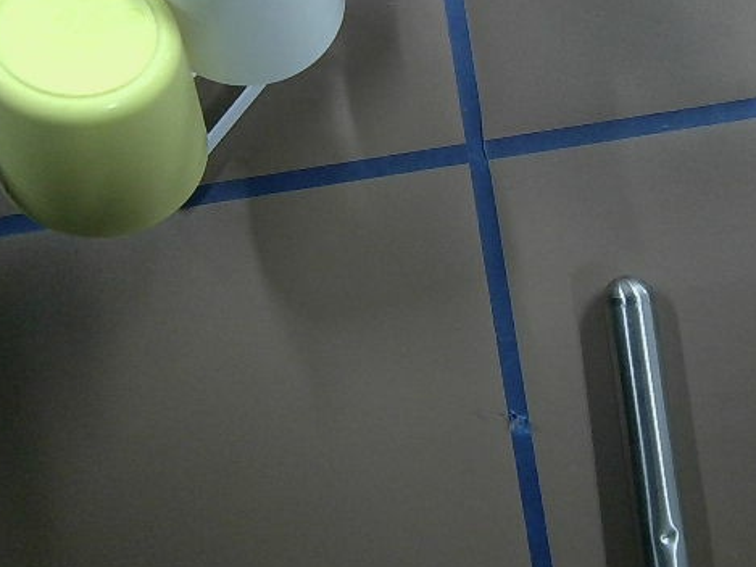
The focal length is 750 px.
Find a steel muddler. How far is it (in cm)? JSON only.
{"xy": [650, 430], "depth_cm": 34.7}
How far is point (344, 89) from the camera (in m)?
0.369
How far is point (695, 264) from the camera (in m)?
0.364
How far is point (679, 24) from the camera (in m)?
0.366
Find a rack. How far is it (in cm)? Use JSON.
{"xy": [234, 115], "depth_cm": 36.4}
